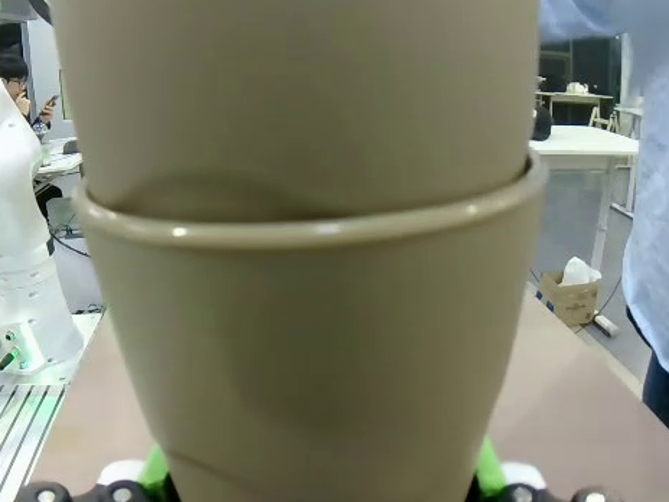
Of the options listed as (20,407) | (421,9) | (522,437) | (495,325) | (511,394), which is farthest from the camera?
(20,407)

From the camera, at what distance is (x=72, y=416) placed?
462 mm

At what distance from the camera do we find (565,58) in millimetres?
5673

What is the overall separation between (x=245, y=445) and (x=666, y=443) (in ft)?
1.604

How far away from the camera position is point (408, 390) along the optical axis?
0.067 metres

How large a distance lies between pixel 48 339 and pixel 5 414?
152 millimetres

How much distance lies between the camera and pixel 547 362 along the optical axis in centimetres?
53.9

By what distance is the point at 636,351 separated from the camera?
2.021m

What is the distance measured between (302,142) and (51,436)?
505 millimetres

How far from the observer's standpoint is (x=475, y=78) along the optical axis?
0.054 meters

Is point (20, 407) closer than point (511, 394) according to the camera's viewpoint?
No

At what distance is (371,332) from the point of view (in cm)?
6.1

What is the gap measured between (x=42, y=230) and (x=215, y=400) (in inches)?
31.49

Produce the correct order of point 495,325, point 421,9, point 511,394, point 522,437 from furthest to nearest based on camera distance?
point 511,394, point 522,437, point 495,325, point 421,9

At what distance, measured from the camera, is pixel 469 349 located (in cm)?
6.9

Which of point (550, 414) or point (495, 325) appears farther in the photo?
point (550, 414)

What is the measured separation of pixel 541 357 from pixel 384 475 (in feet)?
1.765

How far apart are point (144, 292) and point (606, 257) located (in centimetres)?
343.5

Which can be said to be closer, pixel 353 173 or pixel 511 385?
pixel 353 173

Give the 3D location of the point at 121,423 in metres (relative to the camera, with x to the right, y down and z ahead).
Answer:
(-0.206, 0.170, 0.457)

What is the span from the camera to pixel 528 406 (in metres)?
0.473

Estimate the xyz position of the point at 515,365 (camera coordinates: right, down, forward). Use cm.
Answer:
(20.2, 12.6, 54.1)

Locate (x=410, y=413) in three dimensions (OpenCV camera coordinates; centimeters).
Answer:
(1.1, 2.2, 6.9)
